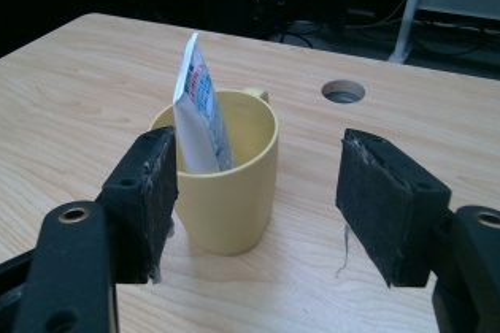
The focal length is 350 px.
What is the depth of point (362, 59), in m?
0.46
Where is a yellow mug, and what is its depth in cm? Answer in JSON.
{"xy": [227, 183], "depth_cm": 19.8}
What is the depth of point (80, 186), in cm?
34.0
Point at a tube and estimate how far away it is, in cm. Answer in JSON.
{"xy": [200, 116], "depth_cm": 17.4}
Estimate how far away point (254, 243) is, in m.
0.27
